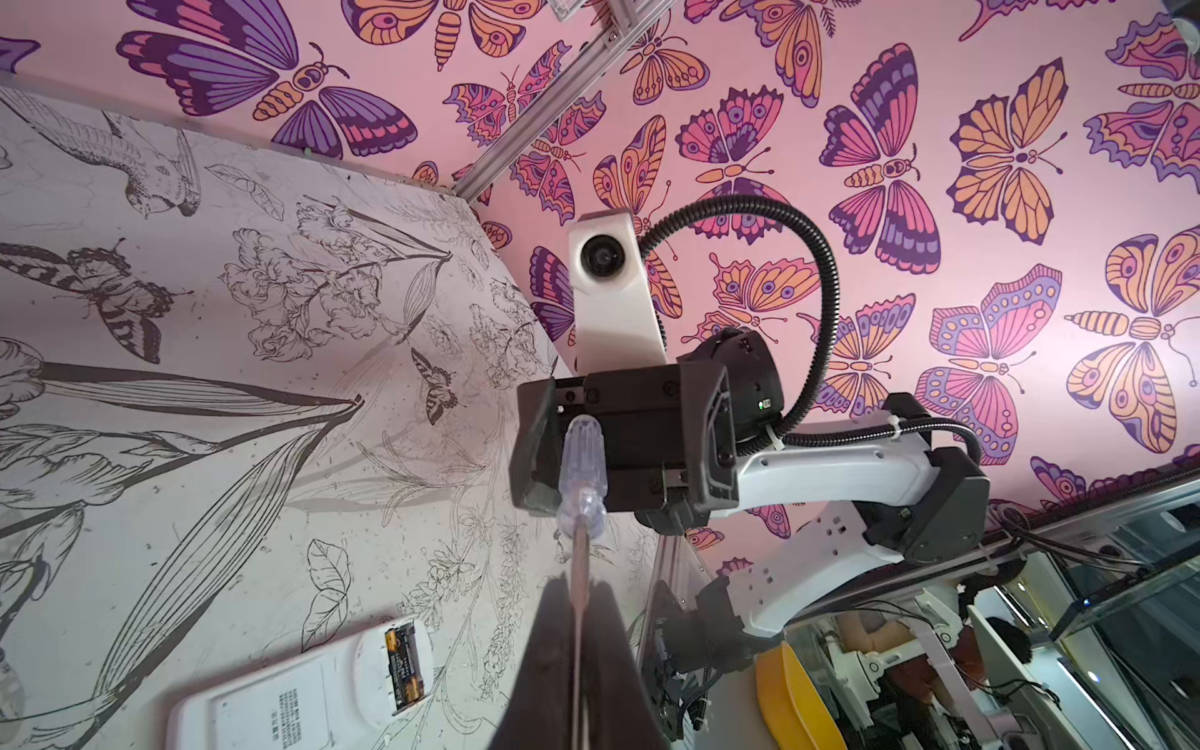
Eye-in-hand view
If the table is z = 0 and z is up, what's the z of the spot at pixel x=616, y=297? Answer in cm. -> 27.1 centimeters.
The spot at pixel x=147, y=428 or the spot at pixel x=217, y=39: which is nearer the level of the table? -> The spot at pixel x=147, y=428.
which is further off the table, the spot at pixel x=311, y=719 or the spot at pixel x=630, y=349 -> The spot at pixel x=630, y=349.
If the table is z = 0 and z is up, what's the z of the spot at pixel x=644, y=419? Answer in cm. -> 25.3 centimeters.
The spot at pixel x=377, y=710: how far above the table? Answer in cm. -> 1.7 centimeters.
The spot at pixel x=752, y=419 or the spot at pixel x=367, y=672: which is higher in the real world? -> The spot at pixel x=752, y=419.
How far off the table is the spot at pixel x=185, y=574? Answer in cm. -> 0.0 centimeters.
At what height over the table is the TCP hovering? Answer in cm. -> 25.8 centimeters.
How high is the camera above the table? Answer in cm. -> 31.9 centimeters.
